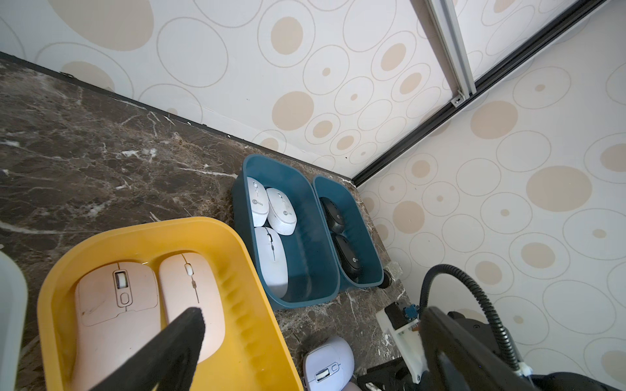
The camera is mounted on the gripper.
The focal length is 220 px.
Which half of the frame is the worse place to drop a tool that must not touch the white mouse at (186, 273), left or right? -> Left.
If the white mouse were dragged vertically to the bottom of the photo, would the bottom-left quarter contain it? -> Yes.
